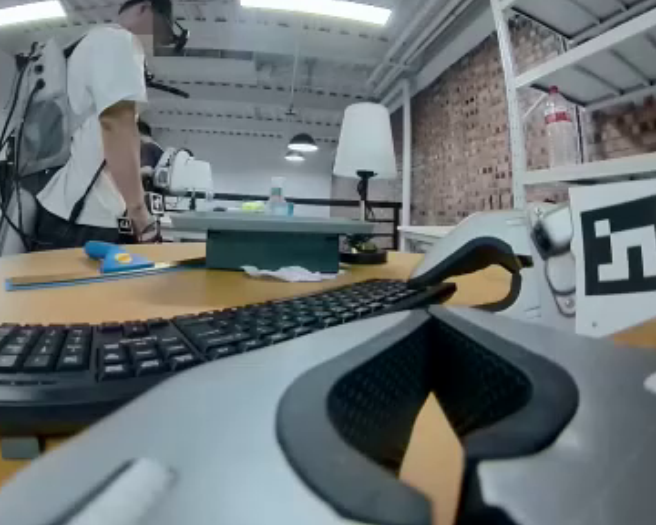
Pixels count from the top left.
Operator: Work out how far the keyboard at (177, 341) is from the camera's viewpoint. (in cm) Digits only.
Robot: 16.6
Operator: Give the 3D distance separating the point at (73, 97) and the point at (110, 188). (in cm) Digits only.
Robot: 30.2
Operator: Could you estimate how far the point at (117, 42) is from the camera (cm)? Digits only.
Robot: 46.0
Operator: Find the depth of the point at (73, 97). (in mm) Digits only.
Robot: 511
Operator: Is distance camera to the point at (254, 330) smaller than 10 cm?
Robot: no
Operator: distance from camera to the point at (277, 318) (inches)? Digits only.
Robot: 8.7
